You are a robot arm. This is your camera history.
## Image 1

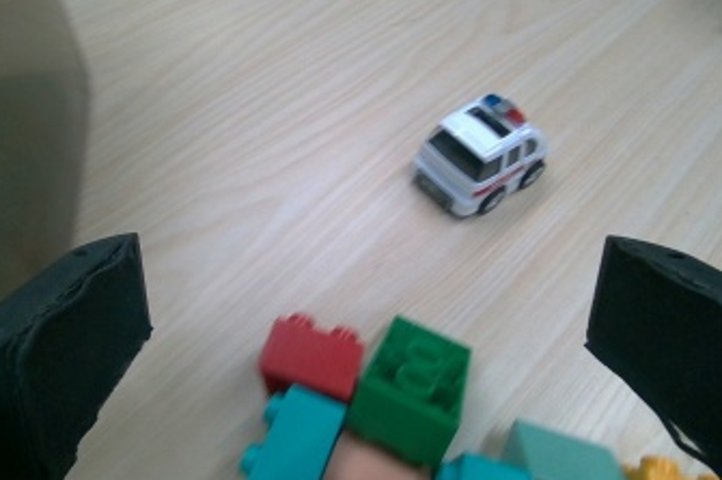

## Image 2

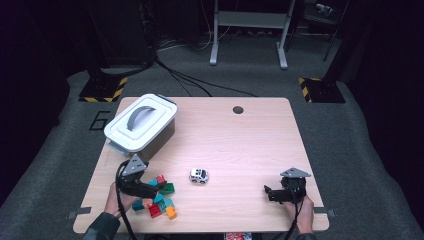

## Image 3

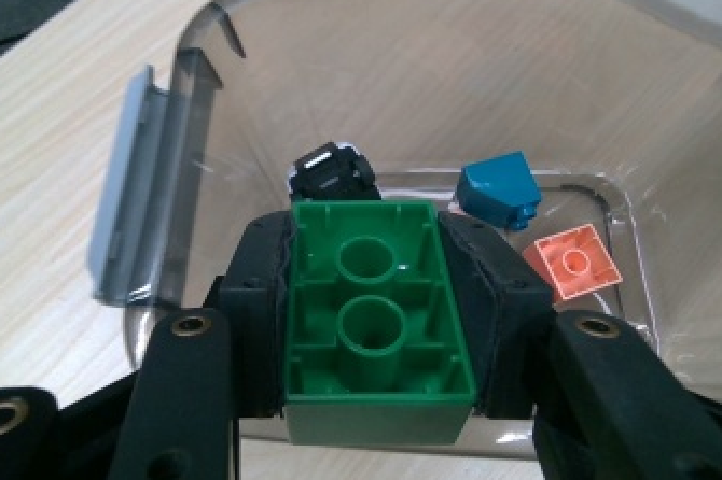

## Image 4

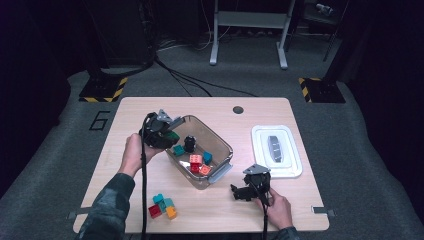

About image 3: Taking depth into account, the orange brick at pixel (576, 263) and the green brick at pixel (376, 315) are 184 mm apart.
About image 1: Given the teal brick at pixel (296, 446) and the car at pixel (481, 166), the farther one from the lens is the car.
